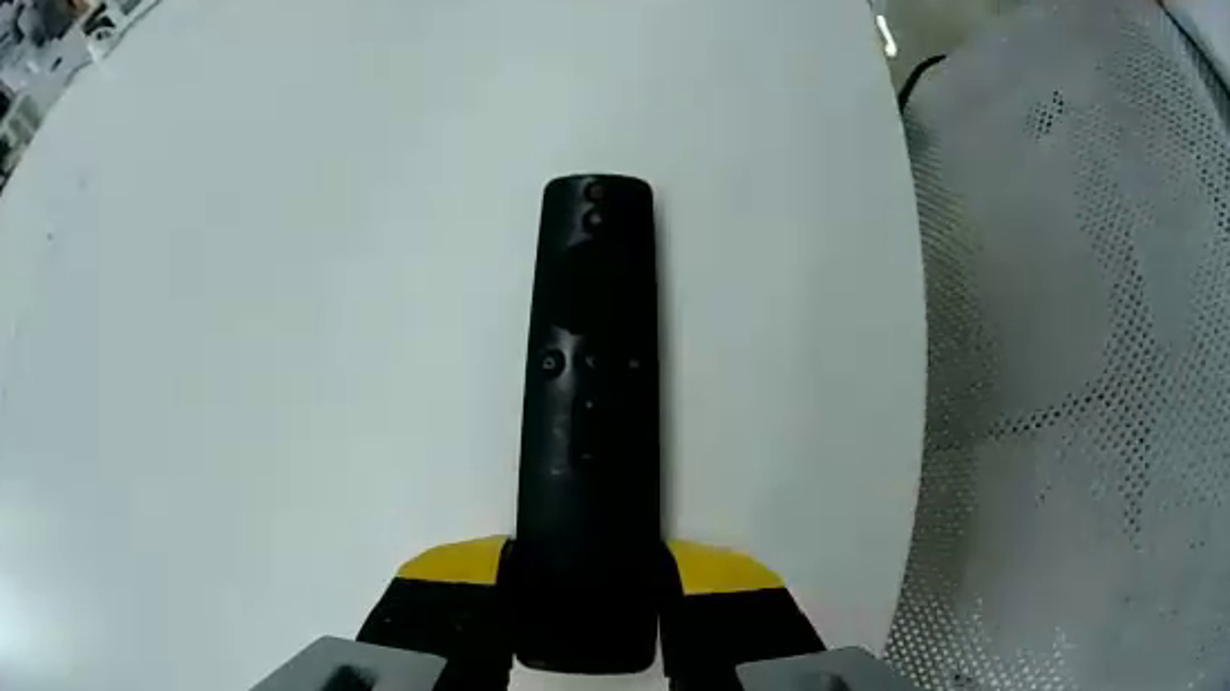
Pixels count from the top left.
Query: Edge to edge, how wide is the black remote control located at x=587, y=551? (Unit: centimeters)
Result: Close to 3.4 cm.
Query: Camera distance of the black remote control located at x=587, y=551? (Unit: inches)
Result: Roughly 3.9 in.
